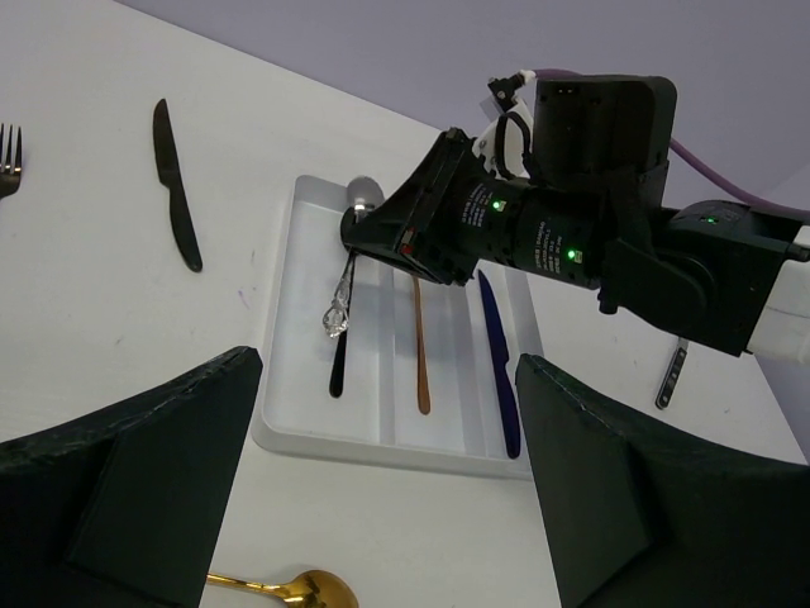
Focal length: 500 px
If I crop the image to keep only what lies left of the gripper, will the black knife at [167, 161] still be in the crop? yes
Put a dot at the midpoint of the dark blue knife at [501, 380] and the black knife at [167, 161]: is the black knife at [167, 161] to the dot's left or right? left
